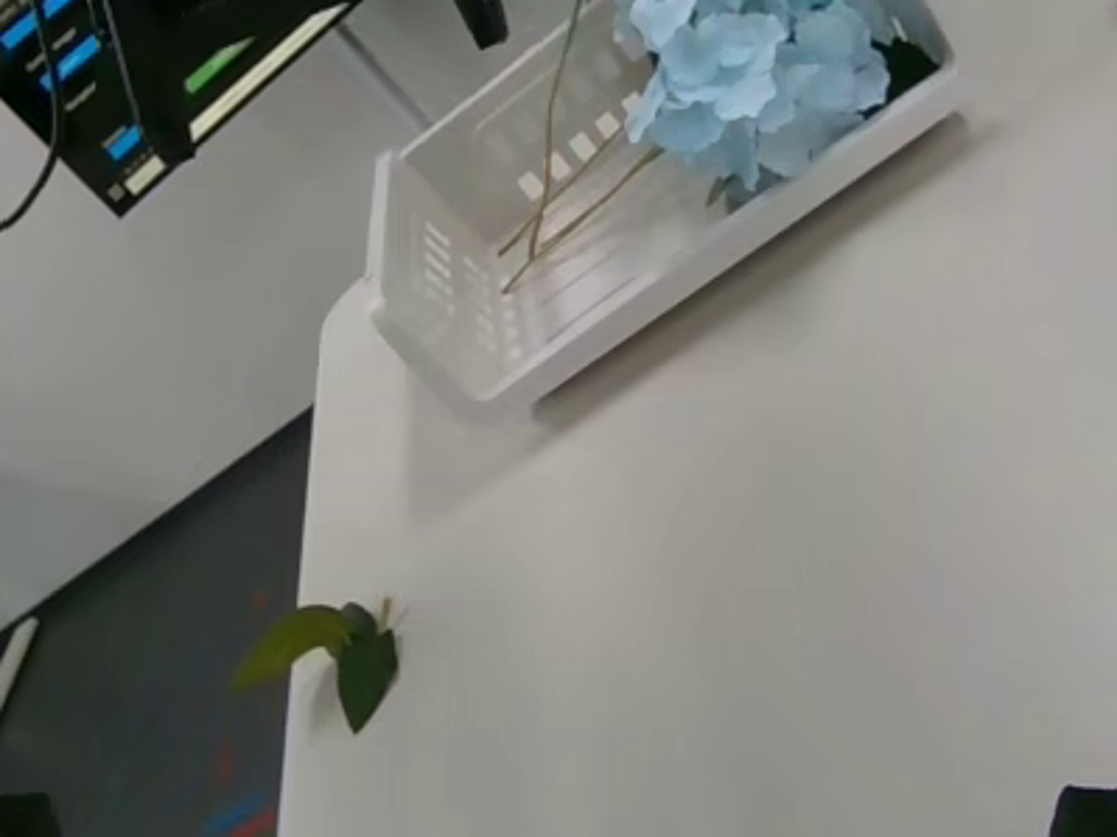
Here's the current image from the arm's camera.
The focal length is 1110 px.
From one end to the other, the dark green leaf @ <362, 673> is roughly 1.8 inches.
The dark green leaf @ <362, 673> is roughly 1.1 inches across.
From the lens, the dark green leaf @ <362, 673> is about 22.8 inches away.
